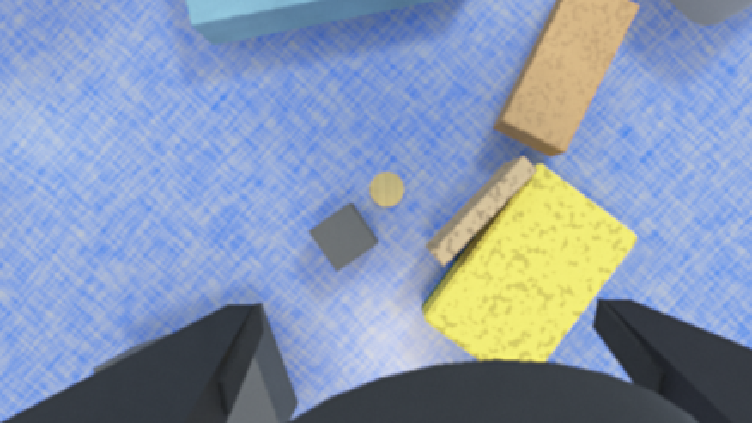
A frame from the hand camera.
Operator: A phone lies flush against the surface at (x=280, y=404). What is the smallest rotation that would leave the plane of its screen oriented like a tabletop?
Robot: about 88°
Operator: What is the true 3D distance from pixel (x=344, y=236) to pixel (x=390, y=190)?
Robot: about 4.1 centimeters
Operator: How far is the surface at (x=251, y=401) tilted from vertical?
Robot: about 90°
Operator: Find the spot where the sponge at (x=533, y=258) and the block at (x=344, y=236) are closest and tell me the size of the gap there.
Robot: about 4.1 centimeters
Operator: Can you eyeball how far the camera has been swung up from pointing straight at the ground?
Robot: about 2°
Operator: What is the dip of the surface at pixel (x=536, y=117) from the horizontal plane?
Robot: about 0°
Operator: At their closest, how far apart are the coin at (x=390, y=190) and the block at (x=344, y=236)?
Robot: about 1.0 centimeters
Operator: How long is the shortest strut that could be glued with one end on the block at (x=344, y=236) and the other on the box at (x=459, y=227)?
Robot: about 2.6 centimeters
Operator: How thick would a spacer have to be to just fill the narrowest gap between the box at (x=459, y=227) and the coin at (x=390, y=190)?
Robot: about 2.7 centimeters
